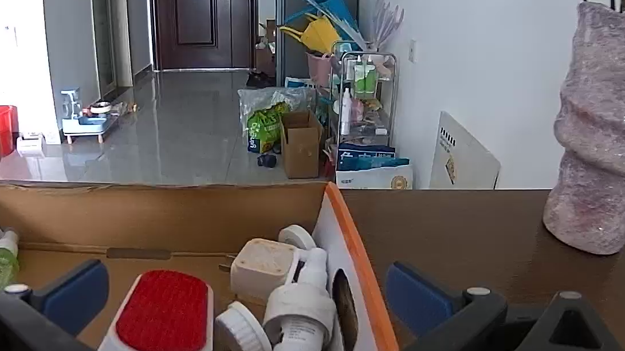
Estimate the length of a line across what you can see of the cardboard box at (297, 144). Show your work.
Real size ≈ 18.4 cm
Endpoints: (283, 145), (320, 144)
Size in pixels = √((320 − 283)² + (145 − 144)²) = 37 px
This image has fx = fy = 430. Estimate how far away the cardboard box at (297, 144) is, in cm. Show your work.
Depth = focal length × real size ÷ size in pixels = 430 × 18.4 ÷ 37 = 213.8 cm
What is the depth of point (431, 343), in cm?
6.7
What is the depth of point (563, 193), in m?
0.35
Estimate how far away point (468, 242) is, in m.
0.37
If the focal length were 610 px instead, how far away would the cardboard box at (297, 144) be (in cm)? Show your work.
Depth = focal length × real size ÷ size in pixels = 610 × 18.4 ÷ 37 = 303.4 cm
